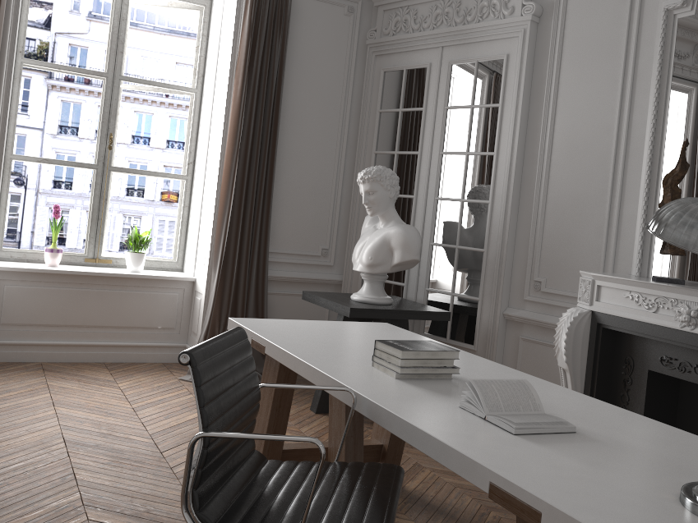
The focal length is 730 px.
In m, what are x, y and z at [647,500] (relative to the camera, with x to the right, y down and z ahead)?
(0.66, 0.53, 1.66)

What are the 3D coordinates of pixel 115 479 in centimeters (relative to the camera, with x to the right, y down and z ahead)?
(-106, 99, 339)

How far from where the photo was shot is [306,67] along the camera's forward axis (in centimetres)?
572

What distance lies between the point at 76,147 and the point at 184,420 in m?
5.06

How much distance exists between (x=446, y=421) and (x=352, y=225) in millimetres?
3868

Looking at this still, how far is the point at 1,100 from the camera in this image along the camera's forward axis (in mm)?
4748

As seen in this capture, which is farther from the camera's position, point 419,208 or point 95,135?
point 95,135

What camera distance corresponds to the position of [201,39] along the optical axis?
5984 mm

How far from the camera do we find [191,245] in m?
5.97

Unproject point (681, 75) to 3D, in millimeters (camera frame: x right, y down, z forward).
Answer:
(1835, -1027, 3939)

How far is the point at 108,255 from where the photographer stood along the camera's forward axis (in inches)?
247

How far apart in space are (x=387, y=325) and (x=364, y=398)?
1.60m

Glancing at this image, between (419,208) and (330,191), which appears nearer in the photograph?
(419,208)

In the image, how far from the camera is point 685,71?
3924 mm

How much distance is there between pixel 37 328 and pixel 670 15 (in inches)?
186

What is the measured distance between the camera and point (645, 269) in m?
4.09

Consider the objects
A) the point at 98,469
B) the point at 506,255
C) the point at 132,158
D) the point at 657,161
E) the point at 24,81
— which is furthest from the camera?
the point at 132,158

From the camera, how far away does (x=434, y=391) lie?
2495 millimetres

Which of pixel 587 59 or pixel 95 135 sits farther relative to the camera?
pixel 95 135

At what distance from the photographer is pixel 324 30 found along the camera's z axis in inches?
227

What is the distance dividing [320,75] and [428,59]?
93 cm

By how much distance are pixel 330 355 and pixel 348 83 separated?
3.50 m

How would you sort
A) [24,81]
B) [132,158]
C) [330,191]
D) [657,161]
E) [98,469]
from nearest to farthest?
[98,469] → [657,161] → [330,191] → [24,81] → [132,158]
